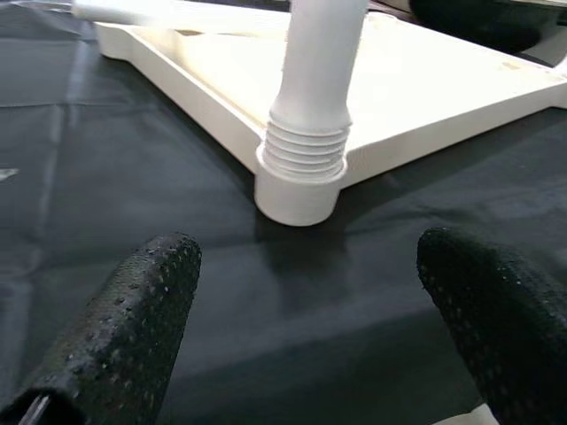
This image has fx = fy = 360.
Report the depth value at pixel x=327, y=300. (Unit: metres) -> 0.181 m
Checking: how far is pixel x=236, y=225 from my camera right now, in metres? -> 0.217 m
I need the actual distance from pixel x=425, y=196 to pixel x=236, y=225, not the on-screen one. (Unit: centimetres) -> 14.3 cm
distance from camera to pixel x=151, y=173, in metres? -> 0.253 m
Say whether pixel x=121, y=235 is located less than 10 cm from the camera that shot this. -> no
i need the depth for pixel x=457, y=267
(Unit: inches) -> 3.3 in
